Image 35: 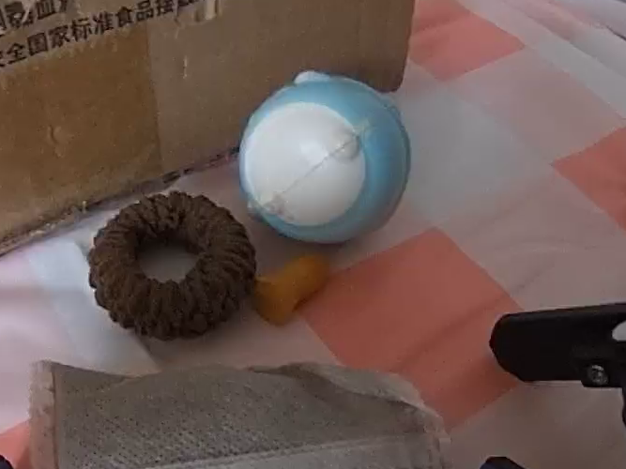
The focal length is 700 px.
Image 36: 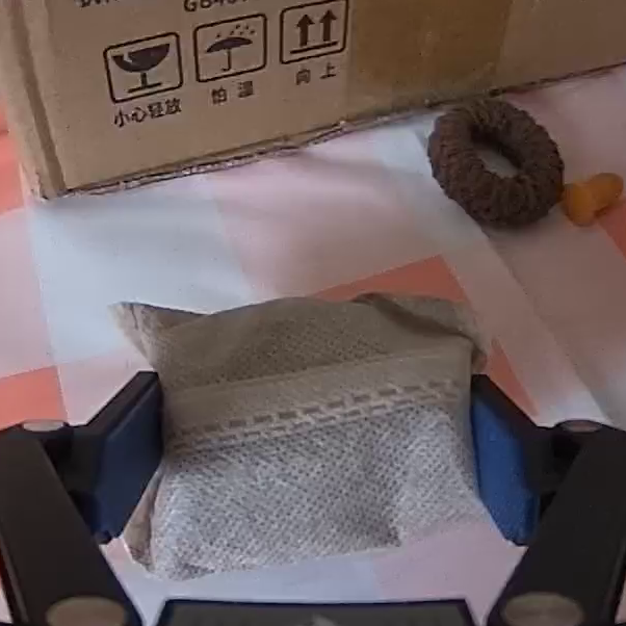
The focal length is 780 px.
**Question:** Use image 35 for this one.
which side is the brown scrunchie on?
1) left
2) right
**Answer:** 1)

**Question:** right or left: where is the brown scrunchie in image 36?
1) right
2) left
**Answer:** 1)

